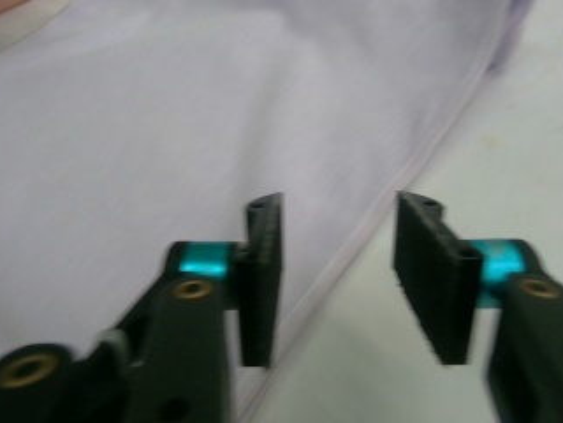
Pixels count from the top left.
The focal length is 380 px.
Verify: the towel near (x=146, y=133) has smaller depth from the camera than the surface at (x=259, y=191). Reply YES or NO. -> NO.
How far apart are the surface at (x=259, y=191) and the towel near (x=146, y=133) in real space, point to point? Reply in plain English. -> The estimated distance from the towel near (x=146, y=133) to the surface at (x=259, y=191) is 9.4 centimeters.
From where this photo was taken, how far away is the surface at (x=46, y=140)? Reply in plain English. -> The distance from the camera to the surface at (x=46, y=140) is 25.3 centimeters.
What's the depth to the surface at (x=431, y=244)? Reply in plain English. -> In camera coordinates, the surface at (x=431, y=244) has a depth of 8.0 centimeters.
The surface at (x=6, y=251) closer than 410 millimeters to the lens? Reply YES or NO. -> YES.
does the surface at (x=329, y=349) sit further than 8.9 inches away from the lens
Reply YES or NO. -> NO.
